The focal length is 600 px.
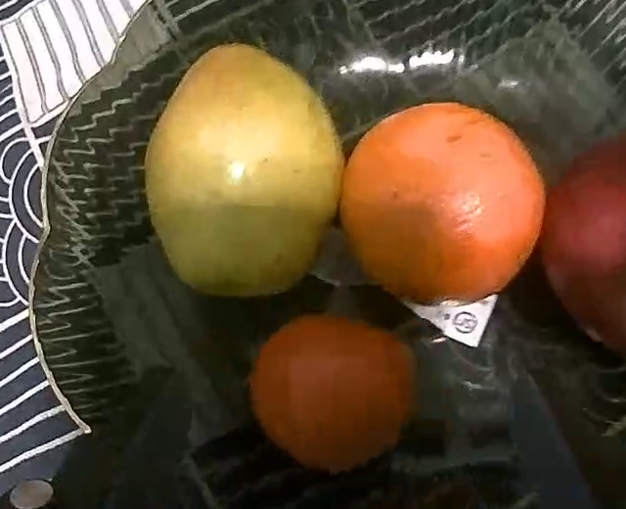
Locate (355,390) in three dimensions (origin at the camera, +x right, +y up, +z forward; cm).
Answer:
(1.1, -3.6, 15.5)

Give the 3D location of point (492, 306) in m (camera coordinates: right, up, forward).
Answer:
(0.062, -0.019, 0.202)

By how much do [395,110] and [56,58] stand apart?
0.152 m

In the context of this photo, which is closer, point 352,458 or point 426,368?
point 352,458

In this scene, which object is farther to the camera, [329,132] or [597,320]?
[329,132]

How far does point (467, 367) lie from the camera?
0.642 ft

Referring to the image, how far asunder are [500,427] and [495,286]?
5.3 centimetres

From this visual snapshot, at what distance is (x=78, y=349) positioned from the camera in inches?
6.75

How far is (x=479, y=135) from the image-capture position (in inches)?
6.62

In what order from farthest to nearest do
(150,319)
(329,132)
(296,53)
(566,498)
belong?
1. (296,53)
2. (150,319)
3. (329,132)
4. (566,498)

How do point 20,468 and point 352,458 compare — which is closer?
point 352,458

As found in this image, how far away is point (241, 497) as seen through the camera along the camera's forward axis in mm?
180

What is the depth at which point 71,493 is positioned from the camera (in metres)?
0.076

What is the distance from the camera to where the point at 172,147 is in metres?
0.168

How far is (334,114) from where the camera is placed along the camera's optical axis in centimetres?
22.5

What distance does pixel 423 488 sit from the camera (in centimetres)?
18.2

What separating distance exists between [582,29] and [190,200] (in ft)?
0.569

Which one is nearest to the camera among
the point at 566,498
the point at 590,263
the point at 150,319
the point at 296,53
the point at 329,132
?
the point at 566,498

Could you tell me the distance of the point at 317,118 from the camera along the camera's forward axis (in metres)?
0.174

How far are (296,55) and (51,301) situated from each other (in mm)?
133

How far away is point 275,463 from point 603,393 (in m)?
0.115

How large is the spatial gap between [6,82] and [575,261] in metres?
0.242

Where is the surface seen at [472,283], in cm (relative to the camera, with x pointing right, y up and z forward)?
(4.5, -0.8, 16.6)
